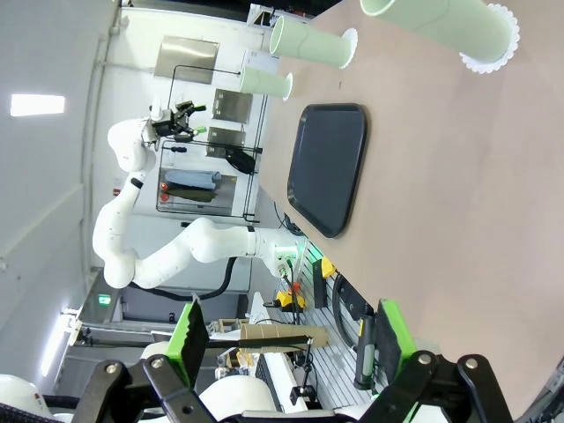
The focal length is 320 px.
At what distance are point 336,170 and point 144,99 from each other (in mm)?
4034

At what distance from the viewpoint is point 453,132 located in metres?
0.35

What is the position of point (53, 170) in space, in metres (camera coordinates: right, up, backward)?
(-2.356, 0.511, -2.661)

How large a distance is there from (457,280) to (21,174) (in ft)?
9.60

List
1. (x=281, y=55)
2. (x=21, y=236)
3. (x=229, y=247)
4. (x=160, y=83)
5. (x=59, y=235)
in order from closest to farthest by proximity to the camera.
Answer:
(x=281, y=55) → (x=229, y=247) → (x=21, y=236) → (x=59, y=235) → (x=160, y=83)

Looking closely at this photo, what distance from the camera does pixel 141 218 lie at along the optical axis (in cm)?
423.7

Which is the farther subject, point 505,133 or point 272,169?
point 272,169

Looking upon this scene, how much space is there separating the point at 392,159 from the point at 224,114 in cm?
409.3

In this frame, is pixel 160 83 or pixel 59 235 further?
pixel 160 83

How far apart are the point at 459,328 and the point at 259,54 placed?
4425mm

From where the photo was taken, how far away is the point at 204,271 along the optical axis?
4760 millimetres

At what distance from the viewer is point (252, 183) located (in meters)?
4.58

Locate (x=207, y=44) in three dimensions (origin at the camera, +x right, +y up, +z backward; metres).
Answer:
(-1.030, 2.396, -3.828)

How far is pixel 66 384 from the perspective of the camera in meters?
2.55

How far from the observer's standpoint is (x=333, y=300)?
34.31 inches

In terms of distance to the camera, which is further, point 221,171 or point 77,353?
point 221,171

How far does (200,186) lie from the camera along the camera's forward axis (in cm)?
412.0

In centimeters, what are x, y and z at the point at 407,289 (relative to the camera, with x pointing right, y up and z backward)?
(17.1, -9.5, -41.1)

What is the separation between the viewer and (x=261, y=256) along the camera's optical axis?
3.737 feet

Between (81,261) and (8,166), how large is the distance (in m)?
2.38

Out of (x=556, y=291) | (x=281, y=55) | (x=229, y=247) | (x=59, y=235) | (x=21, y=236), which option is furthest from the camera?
(x=59, y=235)

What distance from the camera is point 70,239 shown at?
335.8 cm

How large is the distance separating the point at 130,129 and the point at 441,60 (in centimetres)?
85.6
